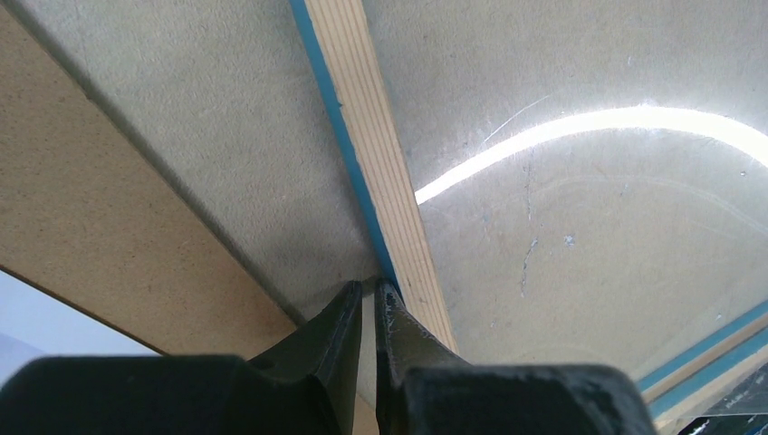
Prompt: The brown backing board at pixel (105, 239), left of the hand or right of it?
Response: Left, that's it.

